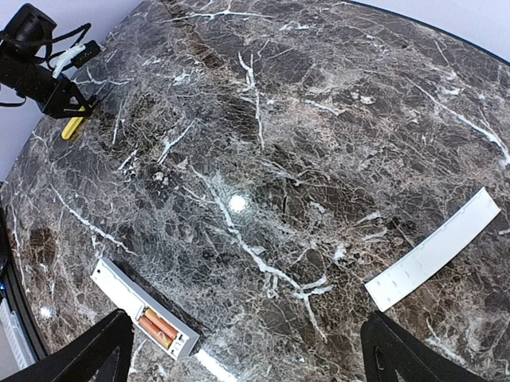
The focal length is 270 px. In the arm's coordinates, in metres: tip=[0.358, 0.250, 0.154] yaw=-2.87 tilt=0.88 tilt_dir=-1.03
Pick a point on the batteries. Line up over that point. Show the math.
Batteries: pixel (158, 326)
Where the gripper would land: (300, 310)
Gap right in the image ≈ -0.133 m
Gap up in the image ≈ -0.019 m
Image right, in the arm's axes = (cos(yaw), sin(yaw)) = (cos(-2.87), sin(-2.87)) = (-0.963, -0.268)
Image up, in the arm's axes = (-sin(yaw), cos(yaw)) = (0.268, -0.963)
Move = gap right · image right + gap up · image up = -0.133 · (-0.963, -0.268) + (-0.019) · (0.268, -0.963) = (0.123, 0.054) m
Goal = tip + move = (0.358, 0.250) + (0.123, 0.054) = (0.481, 0.304) m
Length of the move = √(0.123² + 0.054²) = 0.134 m
Lined up already (within 0.02 m)? 0.134 ≥ 0.02, so no
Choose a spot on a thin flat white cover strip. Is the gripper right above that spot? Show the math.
Thin flat white cover strip: pixel (434, 251)
Where the gripper would land: (300, 310)
Gap right in the image ≈ 0.123 m
Gap up in the image ≈ 0.037 m
Image right, in the arm's axes = (cos(yaw), sin(yaw)) = (cos(-2.87), sin(-2.87)) = (-0.963, -0.268)
Image up, in the arm's axes = (-sin(yaw), cos(yaw)) = (0.268, -0.963)
Move = gap right · image right + gap up · image up = 0.123 · (-0.963, -0.268) + 0.037 · (0.268, -0.963) = (-0.109, -0.069) m
Goal = tip + move = (0.358, 0.250) + (-0.109, -0.069) = (0.249, 0.181) m
Length of the move = √((-0.109)² + (-0.069)²) = 0.129 m
Lined up (within 0.02 m)? 0.129 ≥ 0.02, so no
